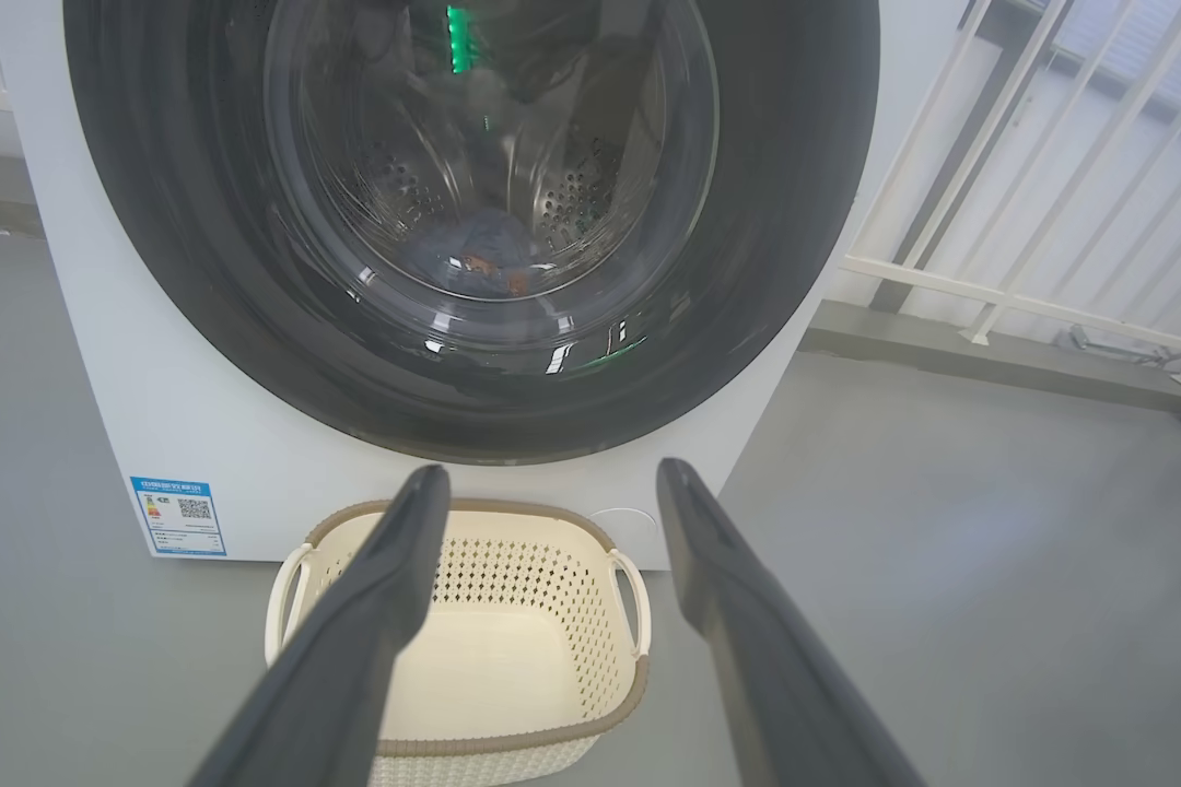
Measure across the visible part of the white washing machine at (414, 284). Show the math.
Real span ≈ 52.2 cm
Edge pixels: (61, 284), (816, 284)
Apparent span = 816 − 61 = 755 px
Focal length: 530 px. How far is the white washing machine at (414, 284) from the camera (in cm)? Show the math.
Depth = focal length × real span ÷ apparent span = 530 × 52.2 ÷ 755 = 36.6 cm
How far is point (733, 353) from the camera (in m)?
0.402
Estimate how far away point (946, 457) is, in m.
1.045
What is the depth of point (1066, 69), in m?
1.115
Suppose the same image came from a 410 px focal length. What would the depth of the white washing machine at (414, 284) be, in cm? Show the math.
Depth = focal length × real span ÷ apparent span = 410 × 52.2 ÷ 755 = 28.3 cm
